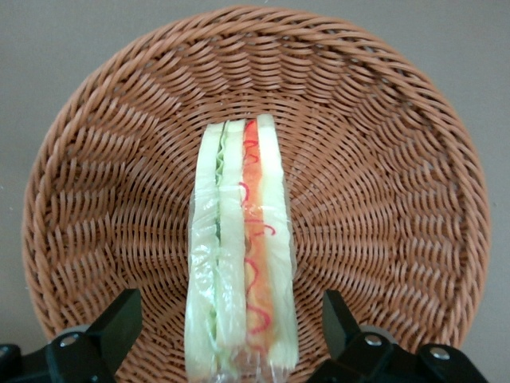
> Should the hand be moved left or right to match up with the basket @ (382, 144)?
right
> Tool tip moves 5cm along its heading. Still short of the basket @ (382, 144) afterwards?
yes
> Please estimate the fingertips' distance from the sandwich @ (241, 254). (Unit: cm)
3.2cm
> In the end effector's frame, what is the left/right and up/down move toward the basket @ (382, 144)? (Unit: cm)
right 10.3cm; up 7.9cm
